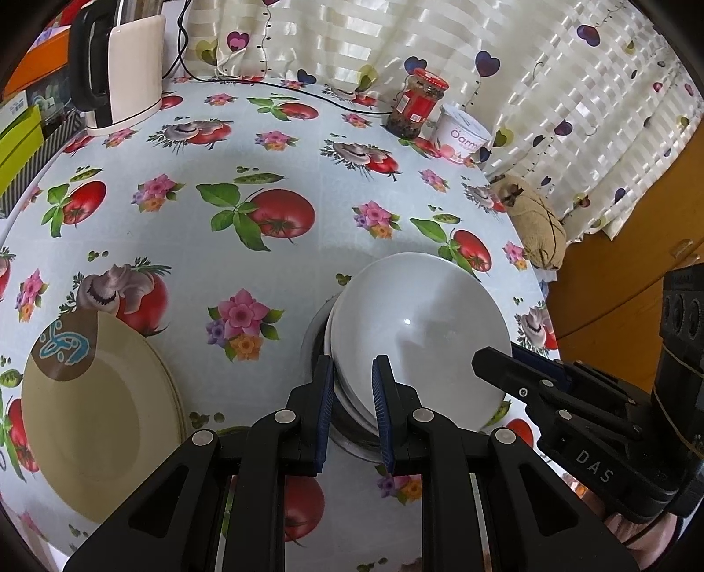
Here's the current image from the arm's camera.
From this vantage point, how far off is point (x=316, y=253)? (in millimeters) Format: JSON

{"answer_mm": 242}

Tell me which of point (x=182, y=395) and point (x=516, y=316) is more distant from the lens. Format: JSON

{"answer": "point (x=516, y=316)"}

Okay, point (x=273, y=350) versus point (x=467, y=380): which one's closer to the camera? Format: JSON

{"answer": "point (x=467, y=380)"}

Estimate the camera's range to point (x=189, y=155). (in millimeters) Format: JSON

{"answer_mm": 247}

